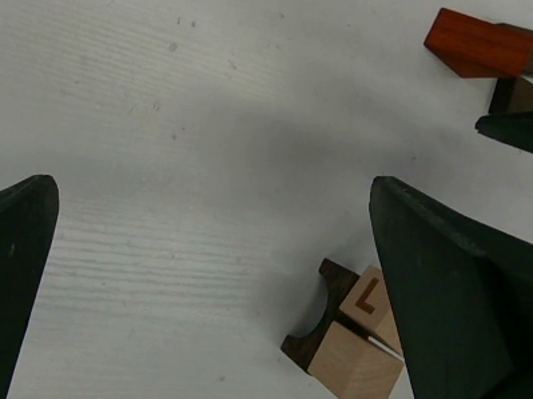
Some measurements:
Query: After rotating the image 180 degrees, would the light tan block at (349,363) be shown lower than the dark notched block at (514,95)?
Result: no
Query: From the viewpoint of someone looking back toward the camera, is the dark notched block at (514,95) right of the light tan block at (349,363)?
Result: no
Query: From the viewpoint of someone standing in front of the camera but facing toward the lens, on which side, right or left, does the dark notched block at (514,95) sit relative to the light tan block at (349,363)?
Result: left
